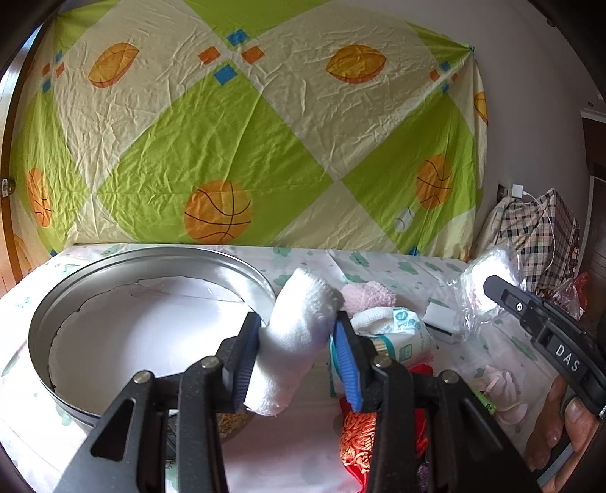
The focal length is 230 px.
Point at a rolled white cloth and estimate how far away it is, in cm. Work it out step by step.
Location: (292, 345)
Endpoints: (260, 331), (315, 358)
Apparent span = sqrt((315 - 260)^2 + (358 - 331)^2) = 61 px
Real span ≈ 3.1 cm
Depth = focal length * real span / apparent span = 230 * 3.1 / 61 = 11.7 cm
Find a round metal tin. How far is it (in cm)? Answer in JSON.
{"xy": [152, 262], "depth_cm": 30.8}
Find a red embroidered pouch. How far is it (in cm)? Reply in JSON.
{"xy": [356, 436], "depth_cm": 12.0}
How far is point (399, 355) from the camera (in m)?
0.178
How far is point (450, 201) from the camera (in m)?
0.555
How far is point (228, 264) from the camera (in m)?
0.294
